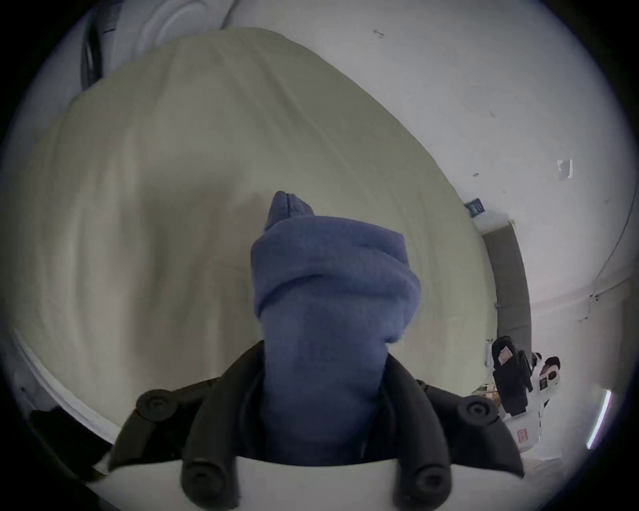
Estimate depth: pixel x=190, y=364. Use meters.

That's 0.117 m.

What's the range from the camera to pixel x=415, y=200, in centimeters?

43.1 cm, roughly.

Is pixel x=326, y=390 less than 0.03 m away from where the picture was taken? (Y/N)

N

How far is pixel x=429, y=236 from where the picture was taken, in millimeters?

Somewhere near 419 mm.

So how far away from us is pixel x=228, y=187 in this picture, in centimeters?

Roughly 17.6 cm.

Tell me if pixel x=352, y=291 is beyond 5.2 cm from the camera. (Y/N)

Y

